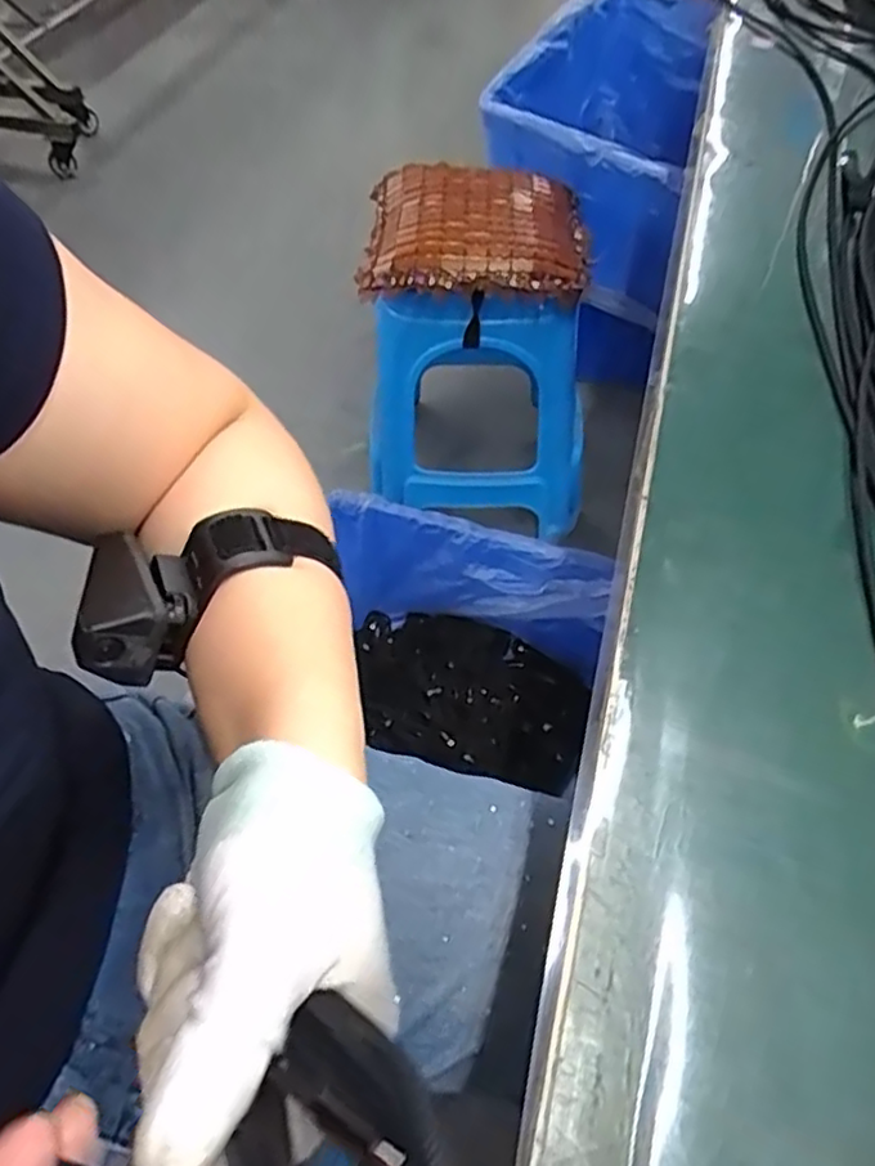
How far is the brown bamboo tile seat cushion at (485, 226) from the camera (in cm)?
102.5
